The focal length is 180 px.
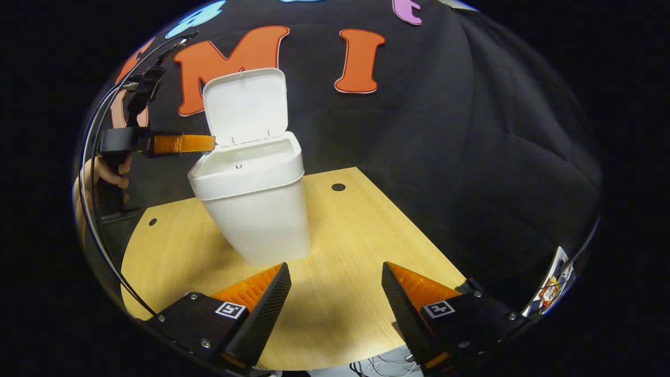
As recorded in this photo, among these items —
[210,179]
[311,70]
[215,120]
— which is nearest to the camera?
[210,179]

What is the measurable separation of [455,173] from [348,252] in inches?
21.69

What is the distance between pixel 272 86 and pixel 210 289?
0.531 metres

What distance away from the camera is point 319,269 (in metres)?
0.355

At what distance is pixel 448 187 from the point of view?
2.127 ft

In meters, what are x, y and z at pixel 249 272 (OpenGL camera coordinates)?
(-0.195, -0.218, -0.334)

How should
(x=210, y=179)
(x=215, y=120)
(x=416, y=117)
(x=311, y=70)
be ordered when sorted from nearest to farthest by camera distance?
(x=210, y=179), (x=215, y=120), (x=311, y=70), (x=416, y=117)

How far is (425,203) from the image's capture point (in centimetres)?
75.2

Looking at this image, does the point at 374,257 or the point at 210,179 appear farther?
the point at 374,257

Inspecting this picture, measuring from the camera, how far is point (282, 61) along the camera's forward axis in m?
0.368

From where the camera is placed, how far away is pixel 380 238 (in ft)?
1.402

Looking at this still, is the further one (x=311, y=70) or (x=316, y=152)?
(x=316, y=152)

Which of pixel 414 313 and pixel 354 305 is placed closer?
pixel 414 313

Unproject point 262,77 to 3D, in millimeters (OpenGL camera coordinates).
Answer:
(-153, 267, -286)

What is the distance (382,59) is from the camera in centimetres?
43.4

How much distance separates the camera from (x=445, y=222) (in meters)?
0.719

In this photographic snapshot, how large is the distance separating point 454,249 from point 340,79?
96.5cm

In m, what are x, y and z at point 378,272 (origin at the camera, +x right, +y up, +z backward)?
(0.093, -0.203, -0.338)

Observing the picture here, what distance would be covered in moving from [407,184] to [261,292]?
768 millimetres

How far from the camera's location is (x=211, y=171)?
30.1 cm

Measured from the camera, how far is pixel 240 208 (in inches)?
10.09

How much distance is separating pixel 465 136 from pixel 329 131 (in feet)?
1.671

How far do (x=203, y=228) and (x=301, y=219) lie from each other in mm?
391
